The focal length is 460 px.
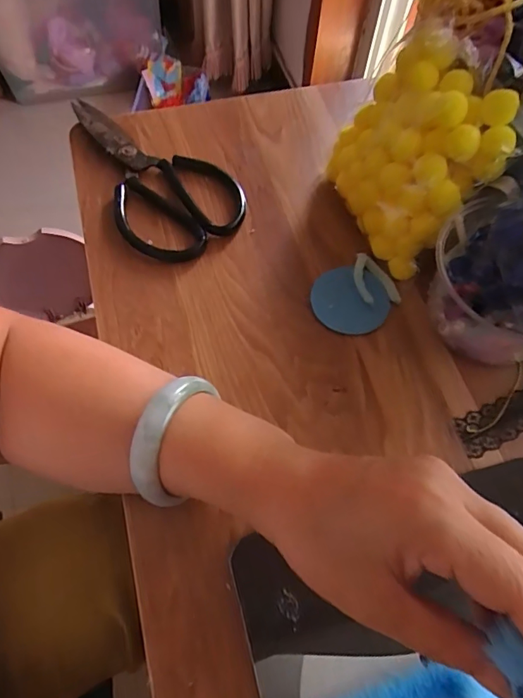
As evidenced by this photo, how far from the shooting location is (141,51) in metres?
1.290

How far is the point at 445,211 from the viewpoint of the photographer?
30.3 centimetres

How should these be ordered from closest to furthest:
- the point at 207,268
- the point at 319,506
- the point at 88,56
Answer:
the point at 319,506, the point at 207,268, the point at 88,56

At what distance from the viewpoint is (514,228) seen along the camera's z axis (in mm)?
260

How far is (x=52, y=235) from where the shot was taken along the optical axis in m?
0.648

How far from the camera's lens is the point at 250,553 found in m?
0.263

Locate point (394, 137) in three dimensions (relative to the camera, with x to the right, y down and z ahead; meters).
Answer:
(0.089, -0.141, 0.312)

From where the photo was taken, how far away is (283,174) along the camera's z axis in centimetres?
40.3

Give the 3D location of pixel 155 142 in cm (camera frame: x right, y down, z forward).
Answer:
(-9.1, -17.7, 40.0)

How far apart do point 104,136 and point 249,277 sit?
0.184m

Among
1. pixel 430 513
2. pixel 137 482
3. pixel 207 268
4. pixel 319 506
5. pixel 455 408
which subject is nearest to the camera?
pixel 430 513

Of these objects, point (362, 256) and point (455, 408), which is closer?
point (455, 408)

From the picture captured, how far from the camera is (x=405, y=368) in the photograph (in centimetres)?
32.4

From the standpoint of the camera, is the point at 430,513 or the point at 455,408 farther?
the point at 455,408

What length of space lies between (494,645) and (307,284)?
9.85 inches

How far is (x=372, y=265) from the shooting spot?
35.4 centimetres

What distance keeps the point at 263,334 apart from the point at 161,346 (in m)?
0.073

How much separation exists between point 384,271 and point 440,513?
0.757 feet

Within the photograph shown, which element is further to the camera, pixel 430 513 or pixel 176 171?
pixel 176 171

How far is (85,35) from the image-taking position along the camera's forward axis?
128.6 centimetres

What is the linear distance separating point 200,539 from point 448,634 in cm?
14.2

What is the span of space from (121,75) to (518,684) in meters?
1.544

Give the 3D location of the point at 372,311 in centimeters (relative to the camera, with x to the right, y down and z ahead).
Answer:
(8.1, -2.7, 33.8)
